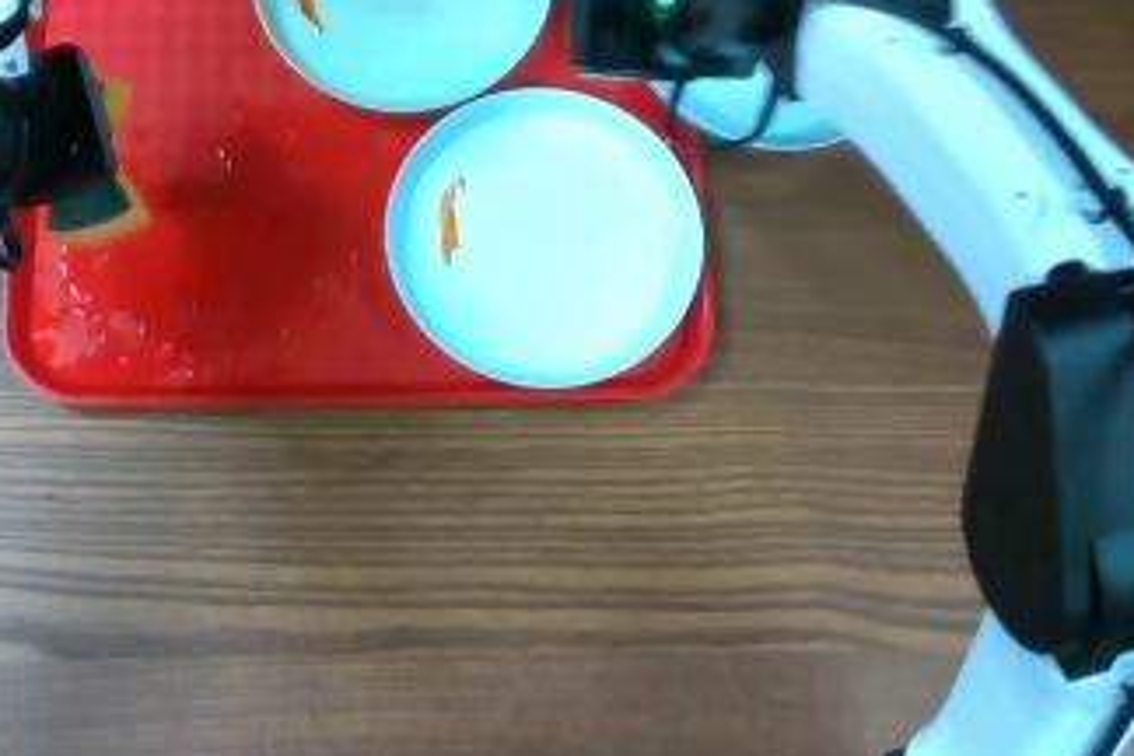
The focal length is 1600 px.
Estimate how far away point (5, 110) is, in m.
0.702
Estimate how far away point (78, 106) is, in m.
0.745
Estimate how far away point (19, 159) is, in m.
0.719
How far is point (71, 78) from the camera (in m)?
0.745
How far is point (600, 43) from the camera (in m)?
0.789
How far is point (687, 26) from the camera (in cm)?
75.9
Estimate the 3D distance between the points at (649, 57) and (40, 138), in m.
0.302
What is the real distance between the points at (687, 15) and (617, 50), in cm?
4.8
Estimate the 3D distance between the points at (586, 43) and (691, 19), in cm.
5.9
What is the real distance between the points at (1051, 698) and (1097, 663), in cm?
4.6
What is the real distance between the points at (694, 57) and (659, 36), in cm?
2.0
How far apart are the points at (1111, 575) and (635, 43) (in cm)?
38.7
